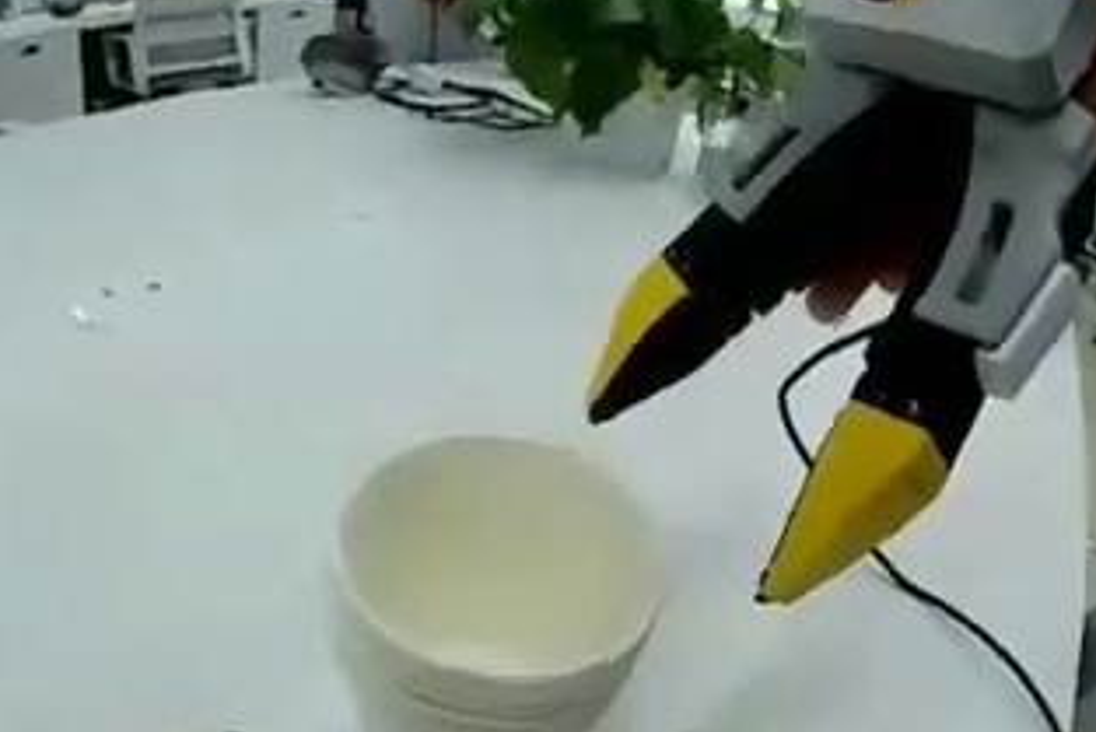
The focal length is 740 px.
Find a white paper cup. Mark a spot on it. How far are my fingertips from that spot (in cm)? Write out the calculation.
Where the fingertips would meet: pixel (444, 684), depth ≈ 12.4 cm
White paper cup: pixel (498, 558), depth ≈ 17.9 cm
Ahead = object depth - fingertip depth = 17.9 - 12.4 = 5.5 cm
Right of the fingertips ≈ 1.2 cm
Down from the fingertips ≈ -1.1 cm
Distance = sqrt(ahead^2 + right^2 + down^2) = sqrt(5.5^2 + 1.2^2 + (-1.1)^2) = 5.7 cm
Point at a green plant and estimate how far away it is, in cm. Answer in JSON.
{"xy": [593, 15], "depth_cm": 66.8}
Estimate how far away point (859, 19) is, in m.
0.148
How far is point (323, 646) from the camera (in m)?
0.264
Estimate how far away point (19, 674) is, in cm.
23.0
